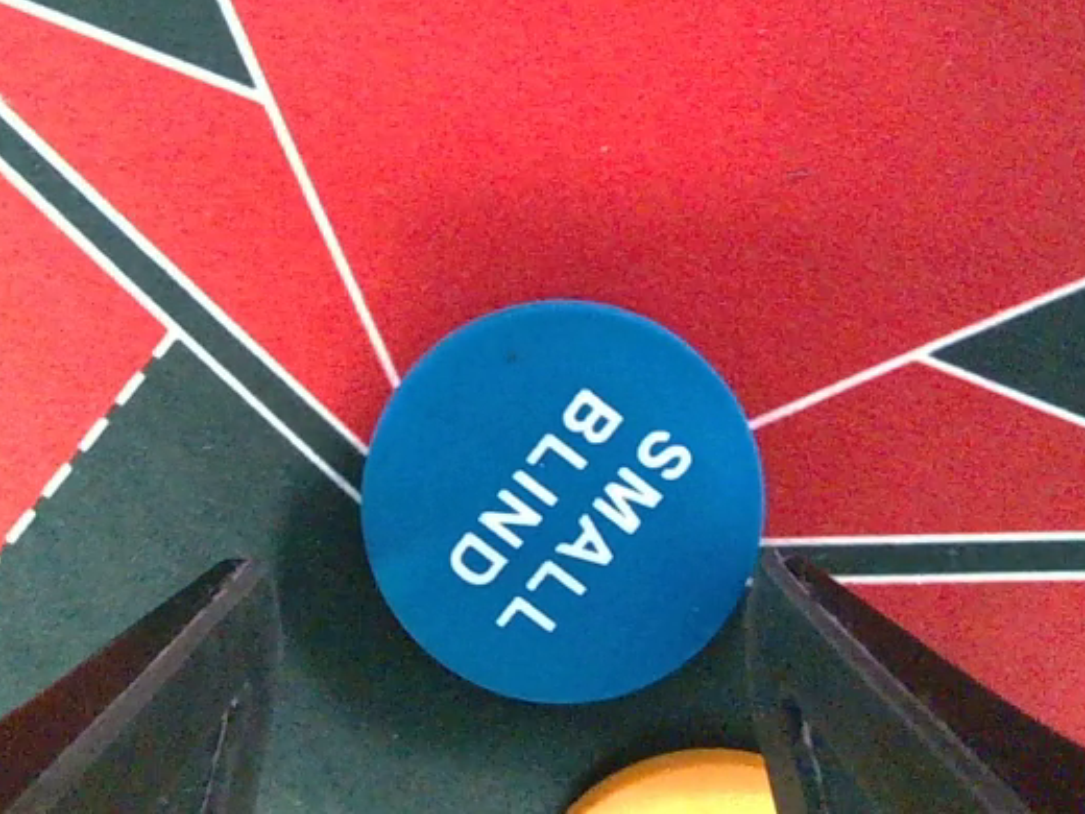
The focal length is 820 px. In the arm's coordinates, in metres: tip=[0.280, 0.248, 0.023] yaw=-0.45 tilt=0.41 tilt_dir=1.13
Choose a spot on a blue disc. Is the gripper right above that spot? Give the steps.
Blue disc: at (560, 497)
Where the gripper would land: (512, 599)
Gap right in the image ≈ 0.006 m
Gap up in the image ≈ 0.013 m
Image right, in the arm's axes = (cos(yaw), sin(yaw)) = (cos(-0.45), sin(-0.45)) = (0.900, -0.435)
Image up, in the arm's axes = (-sin(yaw), cos(yaw)) = (0.435, 0.900)
Move = gap right × image right + gap up × image up = 0.006 × (0.900, -0.435) + 0.013 × (0.435, 0.900) = (0.011, 0.009) m
Goal = tip + move = (0.280, 0.248) + (0.011, 0.009) = (0.291, 0.257) m
Length of the move = √(0.011² + 0.009²) = 0.014 m
Lined up (within 0.02 m)? 0.014 < 0.02, so yes
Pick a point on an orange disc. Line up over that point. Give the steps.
Orange disc: at (670, 785)
Where the gripper would land: (512, 599)
Gap right in the image ≈ 0.020 m
Gap up in the image ≈ -0.025 m
Image right, in the arm's axes = (cos(yaw), sin(yaw)) = (cos(-0.45), sin(-0.45)) = (0.900, -0.435)
Image up, in the arm's axes = (-sin(yaw), cos(yaw)) = (0.435, 0.900)
Move = gap right × image right + gap up × image up = 0.020 × (0.900, -0.435) + (-0.025) × (0.435, 0.900) = (0.007, -0.031) m
Goal = tip + move = (0.280, 0.248) + (0.007, -0.031) = (0.287, 0.217) m
Length of the move = √(0.007² + (-0.031)²) = 0.032 m
Lined up already (within 0.02 m)? 0.032 ≥ 0.02, so no
